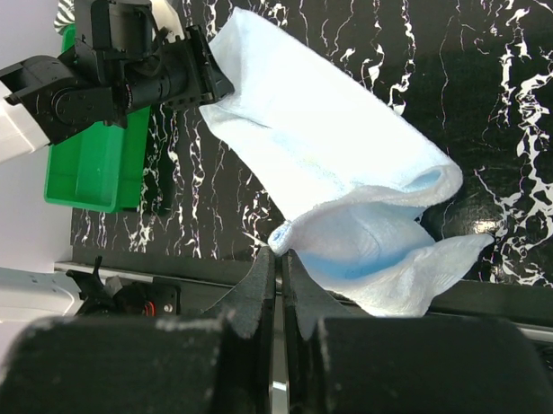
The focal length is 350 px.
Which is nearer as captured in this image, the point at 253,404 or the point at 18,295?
the point at 253,404

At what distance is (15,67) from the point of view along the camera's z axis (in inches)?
13.77

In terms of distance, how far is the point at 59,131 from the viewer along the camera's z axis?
35.6cm

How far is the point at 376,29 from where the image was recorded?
1.475 feet

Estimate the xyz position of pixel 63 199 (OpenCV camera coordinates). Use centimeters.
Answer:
(-42.8, -1.4, 70.9)

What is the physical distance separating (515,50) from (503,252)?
0.215m

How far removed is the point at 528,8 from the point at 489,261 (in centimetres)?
26.9

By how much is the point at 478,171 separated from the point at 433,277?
12.7cm

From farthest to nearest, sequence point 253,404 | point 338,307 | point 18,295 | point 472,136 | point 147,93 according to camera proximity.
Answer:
point 18,295 → point 147,93 → point 472,136 → point 338,307 → point 253,404

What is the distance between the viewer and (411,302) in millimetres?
345

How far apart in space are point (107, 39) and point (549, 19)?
0.450 m

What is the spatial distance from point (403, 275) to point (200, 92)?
344 millimetres

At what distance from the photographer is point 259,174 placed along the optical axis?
0.522 m

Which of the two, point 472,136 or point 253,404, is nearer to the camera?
point 253,404

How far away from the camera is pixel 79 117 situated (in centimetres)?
36.1

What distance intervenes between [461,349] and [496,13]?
470 millimetres

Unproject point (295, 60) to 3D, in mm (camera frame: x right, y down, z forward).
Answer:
(27, -207, 497)

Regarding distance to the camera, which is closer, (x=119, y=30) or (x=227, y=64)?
(x=119, y=30)

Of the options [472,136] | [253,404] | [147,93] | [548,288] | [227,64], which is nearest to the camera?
[253,404]

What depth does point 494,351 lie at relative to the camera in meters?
0.032

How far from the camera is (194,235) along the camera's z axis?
0.589 m

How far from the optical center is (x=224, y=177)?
1.850ft

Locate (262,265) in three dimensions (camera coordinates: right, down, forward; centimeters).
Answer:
(-0.5, 2.0, 12.3)
